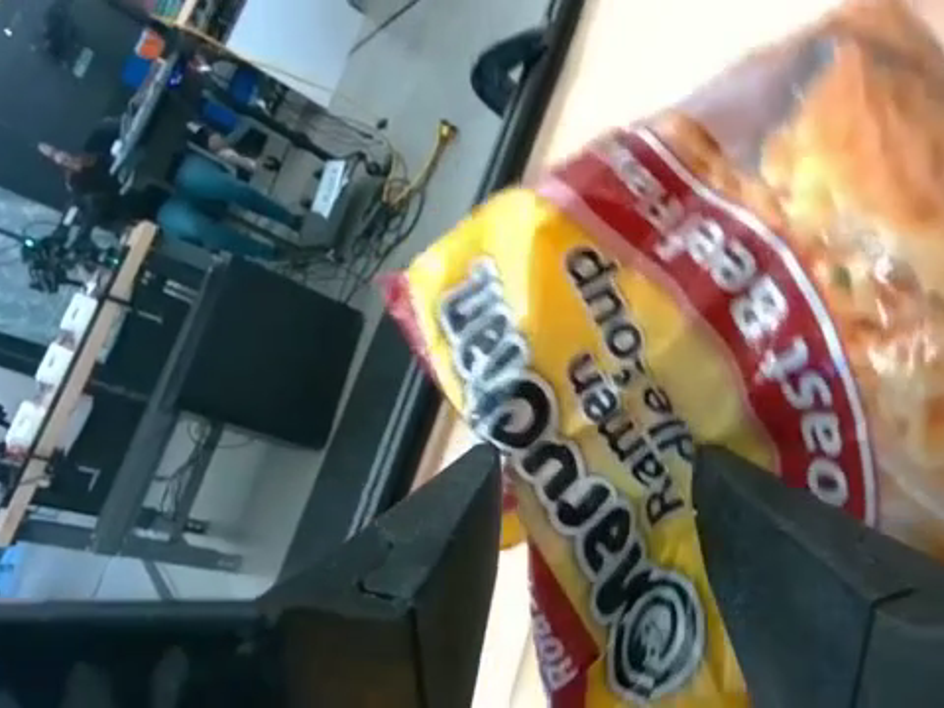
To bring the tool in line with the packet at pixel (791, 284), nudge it right.
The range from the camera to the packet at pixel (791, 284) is 9.0 centimeters.
